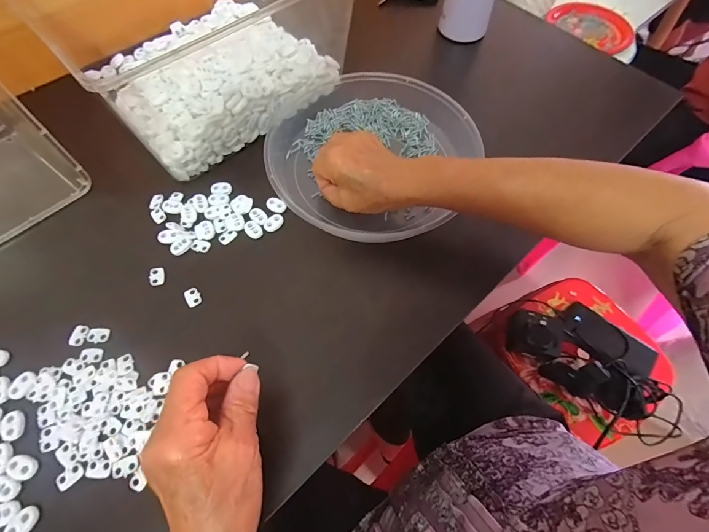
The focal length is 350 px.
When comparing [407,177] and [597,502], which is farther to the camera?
[407,177]

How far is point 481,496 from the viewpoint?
11.75 inches

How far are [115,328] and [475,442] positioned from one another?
1.299 feet

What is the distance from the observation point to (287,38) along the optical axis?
47.6 cm

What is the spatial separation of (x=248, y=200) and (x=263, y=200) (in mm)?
16

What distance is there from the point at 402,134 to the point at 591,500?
39.2cm

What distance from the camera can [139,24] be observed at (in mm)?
513

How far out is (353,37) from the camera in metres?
0.60

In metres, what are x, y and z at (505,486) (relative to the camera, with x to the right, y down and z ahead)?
(0.129, 0.189, 0.300)

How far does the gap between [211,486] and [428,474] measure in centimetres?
25.8

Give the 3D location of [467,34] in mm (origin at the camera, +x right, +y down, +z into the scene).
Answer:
(173, -354, 536)

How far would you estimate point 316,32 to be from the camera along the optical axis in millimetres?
496

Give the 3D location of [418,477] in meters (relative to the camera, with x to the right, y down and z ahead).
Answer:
(0.069, 0.228, 0.379)

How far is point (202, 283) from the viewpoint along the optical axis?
0.35m

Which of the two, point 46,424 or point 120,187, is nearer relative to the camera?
point 46,424

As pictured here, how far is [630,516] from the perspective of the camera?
0.19 metres

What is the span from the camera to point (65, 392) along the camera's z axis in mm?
296

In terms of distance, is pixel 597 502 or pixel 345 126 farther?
pixel 345 126

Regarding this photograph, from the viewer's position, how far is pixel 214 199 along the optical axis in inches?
15.19

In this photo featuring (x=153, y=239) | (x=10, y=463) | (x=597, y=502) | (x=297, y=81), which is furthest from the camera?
(x=297, y=81)

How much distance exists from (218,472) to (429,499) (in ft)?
0.73

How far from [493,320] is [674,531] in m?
0.54

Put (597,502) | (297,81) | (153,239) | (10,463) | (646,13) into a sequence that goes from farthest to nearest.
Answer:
(646,13) → (297,81) → (153,239) → (10,463) → (597,502)
